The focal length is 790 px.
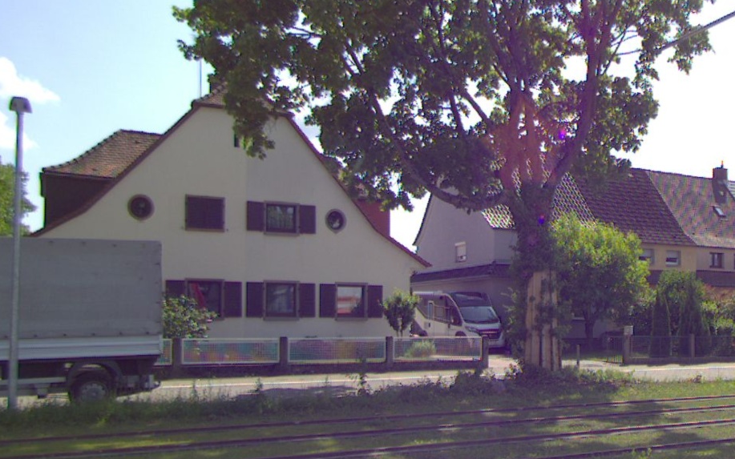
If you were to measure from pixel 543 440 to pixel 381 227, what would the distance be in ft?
70.9

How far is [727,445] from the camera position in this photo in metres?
8.25

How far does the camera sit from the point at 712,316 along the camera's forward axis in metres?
30.3

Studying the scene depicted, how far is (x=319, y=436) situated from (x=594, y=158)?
11.9 metres

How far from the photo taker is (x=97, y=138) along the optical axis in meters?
31.1

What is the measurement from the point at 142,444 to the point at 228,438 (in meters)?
0.97

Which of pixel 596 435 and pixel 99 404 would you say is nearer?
pixel 596 435

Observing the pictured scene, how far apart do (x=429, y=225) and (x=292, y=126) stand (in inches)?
604

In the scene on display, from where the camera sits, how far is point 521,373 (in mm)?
16798

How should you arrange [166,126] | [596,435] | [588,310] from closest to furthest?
[596,435]
[166,126]
[588,310]

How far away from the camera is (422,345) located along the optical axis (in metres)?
28.9

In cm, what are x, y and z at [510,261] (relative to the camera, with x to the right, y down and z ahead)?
(327, 69, 1776)

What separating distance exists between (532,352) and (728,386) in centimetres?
435

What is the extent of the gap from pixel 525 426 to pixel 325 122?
9625mm

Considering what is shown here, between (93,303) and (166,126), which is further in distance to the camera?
(166,126)

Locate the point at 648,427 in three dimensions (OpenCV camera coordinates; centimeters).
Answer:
(381, 259, 1018)

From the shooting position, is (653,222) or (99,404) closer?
(99,404)

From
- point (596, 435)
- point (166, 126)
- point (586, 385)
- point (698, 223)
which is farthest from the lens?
point (698, 223)

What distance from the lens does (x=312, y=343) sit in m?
27.8

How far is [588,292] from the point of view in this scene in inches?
1292

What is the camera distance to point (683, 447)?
8.27 meters

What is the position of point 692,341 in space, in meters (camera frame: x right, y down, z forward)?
(12.49, 4.08, 28.65)

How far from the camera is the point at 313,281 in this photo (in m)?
29.9
